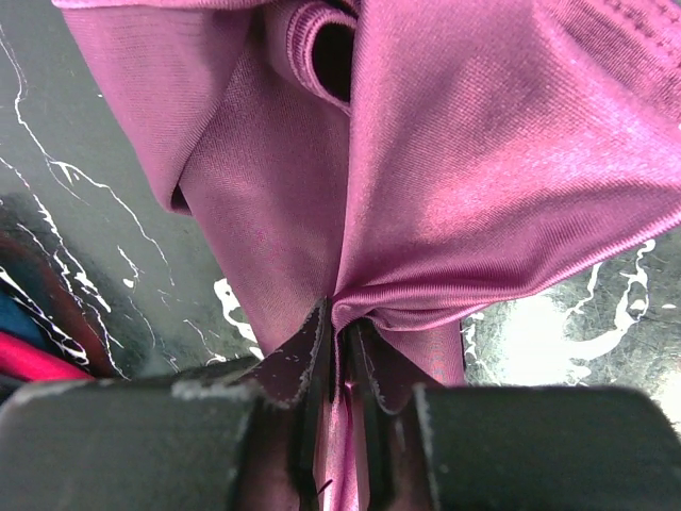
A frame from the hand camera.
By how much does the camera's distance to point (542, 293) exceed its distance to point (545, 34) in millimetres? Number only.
49
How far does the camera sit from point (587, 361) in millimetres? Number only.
138
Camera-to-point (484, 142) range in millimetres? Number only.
92
